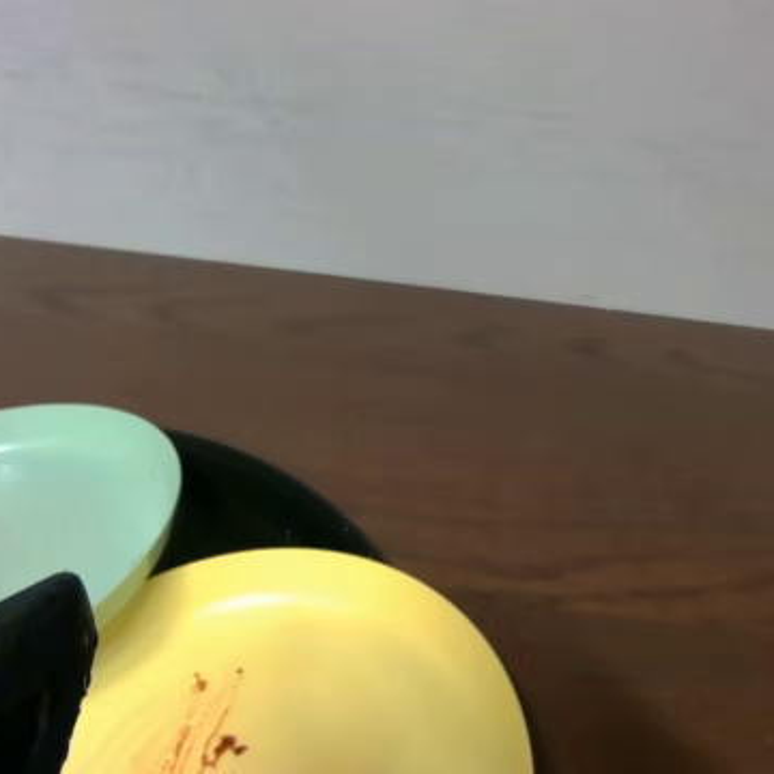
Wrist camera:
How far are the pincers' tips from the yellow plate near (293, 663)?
186 mm
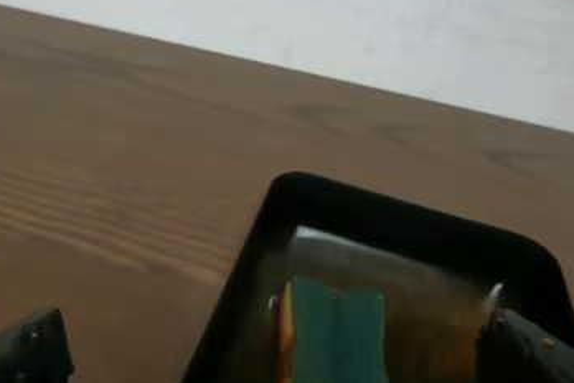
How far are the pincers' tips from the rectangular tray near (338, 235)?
283 mm
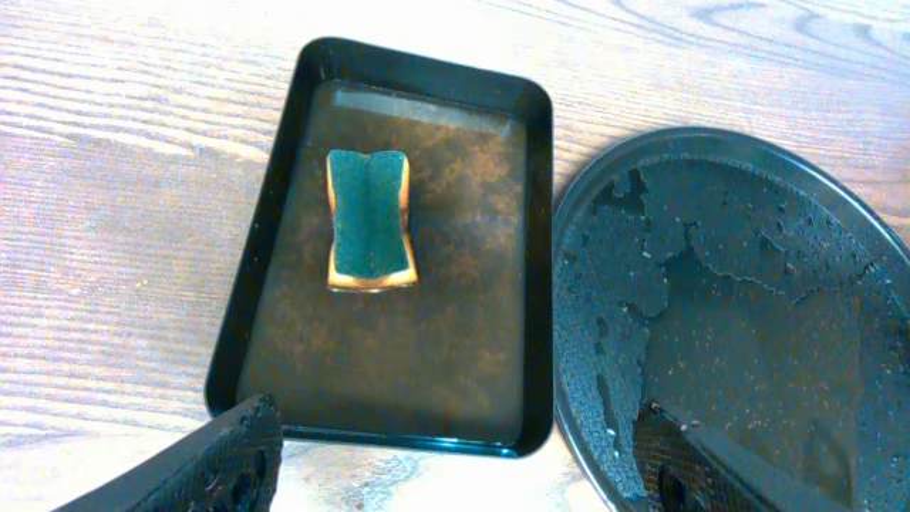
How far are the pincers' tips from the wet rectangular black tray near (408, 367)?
202 mm
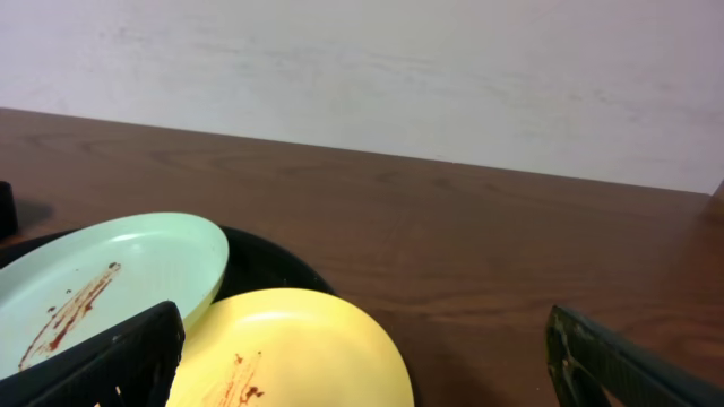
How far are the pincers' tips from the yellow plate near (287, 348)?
186 mm
